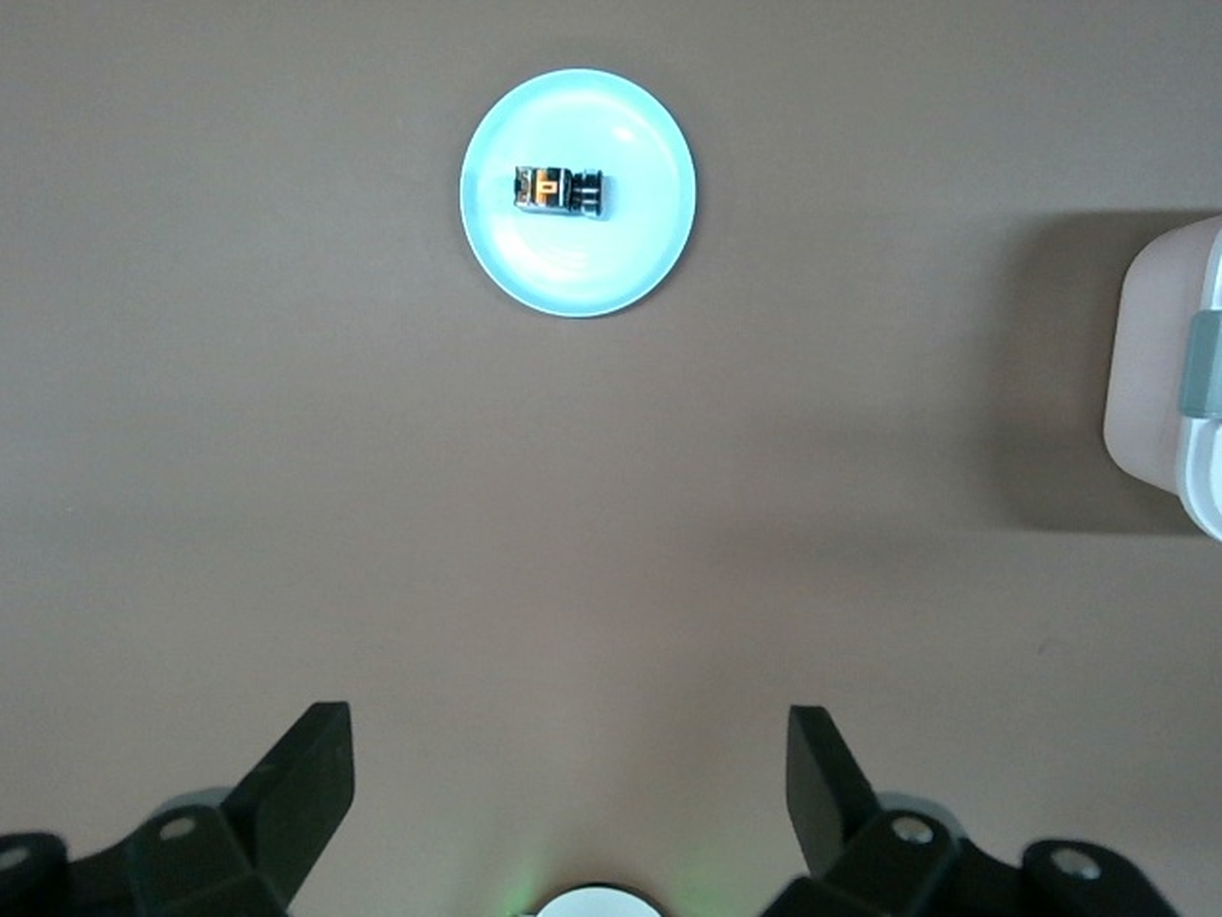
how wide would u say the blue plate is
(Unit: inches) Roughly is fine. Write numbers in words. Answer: Seven inches.
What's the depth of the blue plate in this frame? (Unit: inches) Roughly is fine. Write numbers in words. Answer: Twenty-three inches.
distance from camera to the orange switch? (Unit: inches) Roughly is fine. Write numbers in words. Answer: Twenty-two inches.
